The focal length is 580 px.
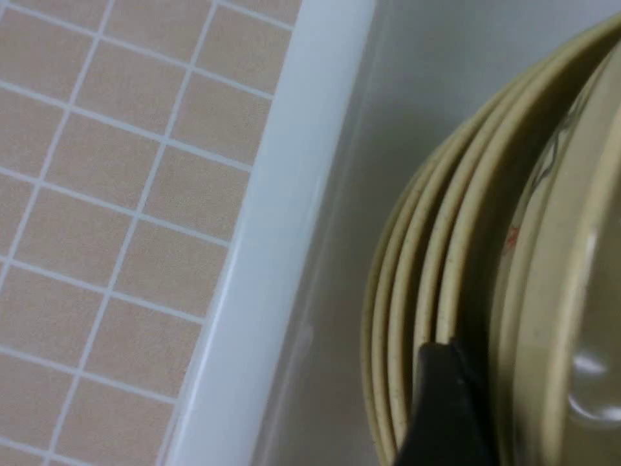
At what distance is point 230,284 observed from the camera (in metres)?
0.16

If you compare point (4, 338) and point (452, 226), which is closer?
point (452, 226)

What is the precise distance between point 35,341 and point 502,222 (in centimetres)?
23.1

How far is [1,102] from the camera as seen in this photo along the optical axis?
290 mm

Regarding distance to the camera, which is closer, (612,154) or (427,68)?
(612,154)

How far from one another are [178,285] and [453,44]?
0.19 m

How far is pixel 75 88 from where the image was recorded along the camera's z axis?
0.29 meters

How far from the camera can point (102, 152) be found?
291mm

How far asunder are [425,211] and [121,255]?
0.606 feet

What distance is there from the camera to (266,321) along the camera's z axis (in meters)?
0.15

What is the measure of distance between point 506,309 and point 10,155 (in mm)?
259

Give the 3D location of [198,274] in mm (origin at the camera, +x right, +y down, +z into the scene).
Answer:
(-54, 20, 286)

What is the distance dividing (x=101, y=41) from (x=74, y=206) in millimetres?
84

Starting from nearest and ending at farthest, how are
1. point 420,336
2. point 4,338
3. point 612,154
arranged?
1. point 612,154
2. point 420,336
3. point 4,338

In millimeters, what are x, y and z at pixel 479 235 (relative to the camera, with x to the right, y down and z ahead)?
(37, 1, 128)

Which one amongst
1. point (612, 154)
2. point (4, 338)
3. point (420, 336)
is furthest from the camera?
point (4, 338)

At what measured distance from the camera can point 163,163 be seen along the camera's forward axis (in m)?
0.29

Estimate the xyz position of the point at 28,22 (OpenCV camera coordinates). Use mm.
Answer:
(-139, -104, 297)

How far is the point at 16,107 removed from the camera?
0.29 m

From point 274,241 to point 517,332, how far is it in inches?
2.91

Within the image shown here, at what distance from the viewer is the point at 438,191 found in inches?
5.69

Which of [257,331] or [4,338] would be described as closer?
[257,331]

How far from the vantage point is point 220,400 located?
0.15m
